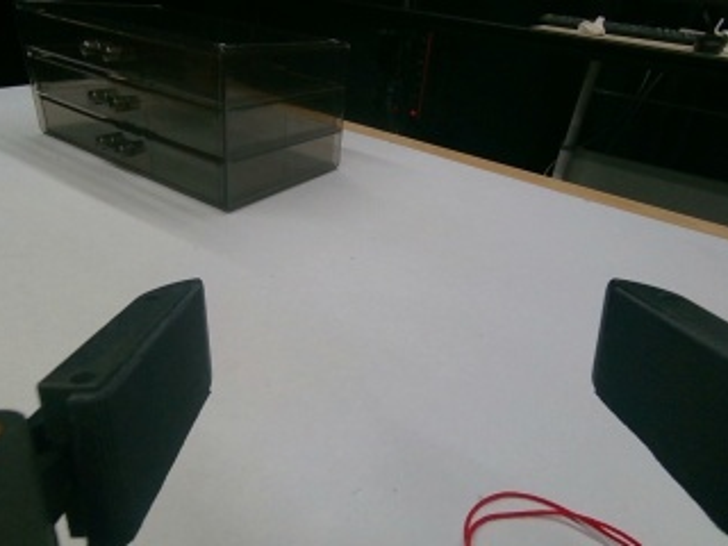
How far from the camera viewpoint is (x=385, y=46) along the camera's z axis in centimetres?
197.7

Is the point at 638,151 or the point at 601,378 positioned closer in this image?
the point at 601,378

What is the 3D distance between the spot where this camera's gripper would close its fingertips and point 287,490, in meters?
0.09

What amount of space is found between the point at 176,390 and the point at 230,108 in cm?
26.3

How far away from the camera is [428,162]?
0.48 metres

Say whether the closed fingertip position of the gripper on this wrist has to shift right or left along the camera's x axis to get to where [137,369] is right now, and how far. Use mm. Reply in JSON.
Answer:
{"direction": "left", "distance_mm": 39}

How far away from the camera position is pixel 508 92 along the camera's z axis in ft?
5.97

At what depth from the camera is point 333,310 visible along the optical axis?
255mm

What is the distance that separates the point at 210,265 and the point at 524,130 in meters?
1.76

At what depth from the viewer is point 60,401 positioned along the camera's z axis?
60 mm

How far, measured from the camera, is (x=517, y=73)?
1.77m

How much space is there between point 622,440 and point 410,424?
8.6cm

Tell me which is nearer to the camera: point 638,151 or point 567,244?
point 567,244

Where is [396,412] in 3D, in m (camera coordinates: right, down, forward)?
(0.013, 0.056, 0.199)

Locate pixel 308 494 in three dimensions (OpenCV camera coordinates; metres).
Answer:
(-0.019, 0.074, 0.164)

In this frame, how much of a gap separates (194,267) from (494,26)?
3.488 ft

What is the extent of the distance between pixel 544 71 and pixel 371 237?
5.423ft

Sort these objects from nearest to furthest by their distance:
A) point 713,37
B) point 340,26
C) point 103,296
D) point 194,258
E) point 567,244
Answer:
point 103,296 → point 194,258 → point 567,244 → point 713,37 → point 340,26

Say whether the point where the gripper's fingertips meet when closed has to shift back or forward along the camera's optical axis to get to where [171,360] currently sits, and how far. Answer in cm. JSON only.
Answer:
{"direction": "back", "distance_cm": 3.4}

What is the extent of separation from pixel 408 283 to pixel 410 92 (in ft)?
6.40

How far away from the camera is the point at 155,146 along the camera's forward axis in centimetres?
35.4

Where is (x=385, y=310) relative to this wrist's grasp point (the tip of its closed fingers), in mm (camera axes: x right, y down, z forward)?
(4, 13, 147)

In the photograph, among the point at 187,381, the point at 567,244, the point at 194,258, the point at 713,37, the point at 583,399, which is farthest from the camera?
the point at 713,37

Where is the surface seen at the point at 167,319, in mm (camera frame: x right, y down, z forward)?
(-31, 7, 79)

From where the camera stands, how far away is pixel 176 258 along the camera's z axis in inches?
11.11

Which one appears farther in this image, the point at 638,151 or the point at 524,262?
the point at 638,151

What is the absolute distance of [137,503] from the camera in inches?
2.65
